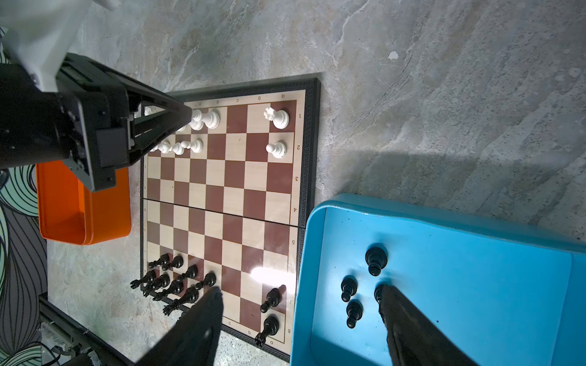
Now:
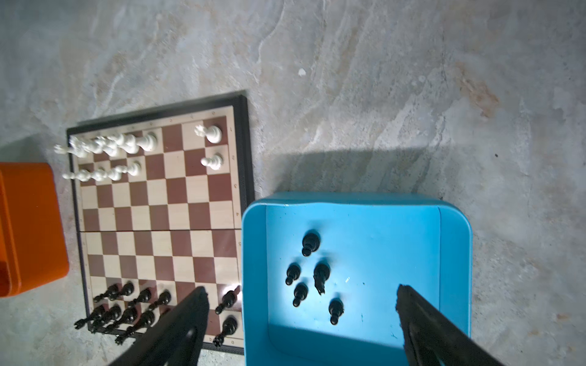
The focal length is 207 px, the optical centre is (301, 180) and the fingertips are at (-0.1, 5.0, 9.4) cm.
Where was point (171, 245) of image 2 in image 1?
[222, 228]
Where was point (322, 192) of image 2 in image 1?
[398, 202]
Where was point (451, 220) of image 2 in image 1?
out of view
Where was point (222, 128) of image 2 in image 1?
[290, 114]
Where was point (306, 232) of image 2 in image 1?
[372, 245]
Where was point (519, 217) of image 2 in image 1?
out of view
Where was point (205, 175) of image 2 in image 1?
[266, 162]
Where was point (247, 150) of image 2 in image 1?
[314, 141]
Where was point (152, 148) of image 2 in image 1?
[215, 126]
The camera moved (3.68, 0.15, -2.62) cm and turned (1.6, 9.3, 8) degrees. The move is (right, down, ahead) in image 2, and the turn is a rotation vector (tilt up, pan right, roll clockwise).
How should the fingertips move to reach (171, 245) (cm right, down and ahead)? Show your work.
Match in image 1: (222, 228)
Lens distortion: small
Without the rotation = (222, 228) rotated by (-1.6, -9.3, -8) degrees = (189, 252)
Parallax in x = 189 - 171 = 18 px
Pixels from centre = 189 - 301 = -112 px
Depth = (focal length * move right - pixels from centre * move ahead) / parallax = (207 * 3.68 - (-112) * (-2.62)) / 18 = (761.76 - 293.44) / 18 = 468.32 / 18 = 26.0 cm
Right of the camera: about -16.4 cm
Down from the camera: about 7.7 cm
From the fingertips = (right, down, depth) - fingertips = (-16.4, 7.7, 26.0) - (-0.1, 5.0, 9.4) = (-16.3, 2.7, 16.6) cm
Would the fingertips close on that exact spot? no
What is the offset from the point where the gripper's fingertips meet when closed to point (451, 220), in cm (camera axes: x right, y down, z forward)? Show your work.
Match in image 1: out of view, so can't triangulate
Estimated depth: about 17.5 cm
Right of the camera: about 12.7 cm
Down from the camera: about 3.2 cm
From the fingertips = (right, down, depth) - fingertips = (12.7, 3.2, 17.5) - (-0.1, 5.0, 9.4) = (12.8, -1.8, 8.1) cm
Would the fingertips close on that exact spot? no
